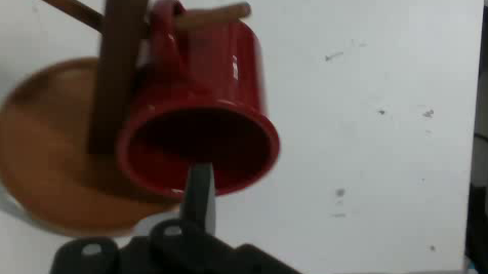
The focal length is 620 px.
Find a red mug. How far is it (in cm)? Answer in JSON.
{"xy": [209, 129], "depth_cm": 44.4}
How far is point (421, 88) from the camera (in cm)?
59.2
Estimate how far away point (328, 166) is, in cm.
51.4
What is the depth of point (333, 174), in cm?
51.1
